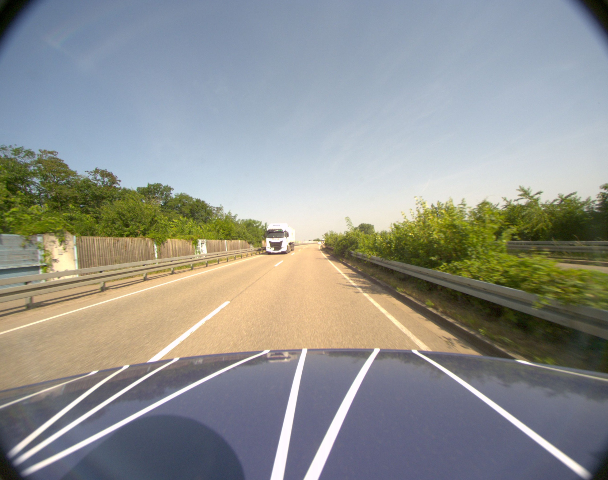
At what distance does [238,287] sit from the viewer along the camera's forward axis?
26.1ft

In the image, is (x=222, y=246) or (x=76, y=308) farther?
(x=222, y=246)

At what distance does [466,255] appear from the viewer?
175 inches

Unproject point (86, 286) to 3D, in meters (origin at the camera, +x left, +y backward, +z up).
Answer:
(6.87, -6.70, -1.37)

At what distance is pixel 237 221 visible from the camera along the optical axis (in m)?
34.8

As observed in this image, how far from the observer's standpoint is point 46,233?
8025 mm

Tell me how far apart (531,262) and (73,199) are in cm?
4850

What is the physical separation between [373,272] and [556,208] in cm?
1708

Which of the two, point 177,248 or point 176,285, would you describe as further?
point 177,248

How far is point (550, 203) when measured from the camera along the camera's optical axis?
658 inches

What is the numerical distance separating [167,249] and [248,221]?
24.1 meters

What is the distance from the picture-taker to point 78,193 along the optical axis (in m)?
33.0

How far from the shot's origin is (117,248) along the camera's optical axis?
438 inches

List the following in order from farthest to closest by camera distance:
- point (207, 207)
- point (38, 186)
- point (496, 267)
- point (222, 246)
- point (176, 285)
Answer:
point (207, 207) > point (38, 186) > point (222, 246) > point (176, 285) > point (496, 267)

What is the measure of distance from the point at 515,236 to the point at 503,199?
62.7 feet

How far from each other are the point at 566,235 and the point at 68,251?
28.0 meters

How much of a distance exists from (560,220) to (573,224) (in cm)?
72

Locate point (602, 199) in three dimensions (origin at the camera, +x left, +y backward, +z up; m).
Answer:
(-17.63, -12.64, 2.52)

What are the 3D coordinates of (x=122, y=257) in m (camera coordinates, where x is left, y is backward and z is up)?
(9.71, -11.34, -0.82)

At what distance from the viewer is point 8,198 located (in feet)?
27.9

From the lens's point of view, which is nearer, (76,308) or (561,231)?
(76,308)

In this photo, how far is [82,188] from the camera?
3012cm

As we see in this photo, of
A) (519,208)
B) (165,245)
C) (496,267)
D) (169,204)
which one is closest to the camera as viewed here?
(496,267)
